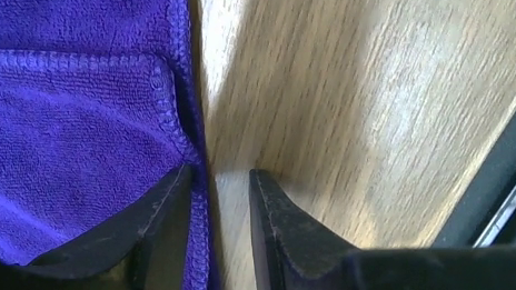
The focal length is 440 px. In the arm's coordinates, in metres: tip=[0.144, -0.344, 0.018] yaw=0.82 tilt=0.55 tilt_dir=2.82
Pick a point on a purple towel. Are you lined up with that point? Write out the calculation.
Purple towel: pixel (36, 89)
Spot straight below the gripper: (221, 171)
Offset right in the image ≈ -0.063 m
Offset up in the image ≈ 0.028 m
Image right, in the arm's axes = (cos(yaw), sin(yaw)) = (cos(0.82), sin(0.82)) = (0.682, 0.731)
Image up, in the arm's axes = (-sin(yaw), cos(yaw)) = (-0.731, 0.682)
Move = offset right × image right + offset up × image up = -0.063 × (0.682, 0.731) + 0.028 × (-0.731, 0.682) = (-0.063, -0.027) m
New position = tip + move = (0.144, -0.344) + (-0.063, -0.027) = (0.081, -0.371) m
Distance to move = √((-0.063)² + (-0.027)²) = 0.069 m
Lined up (within 0.02 m)? 0.069 ≥ 0.02, so no
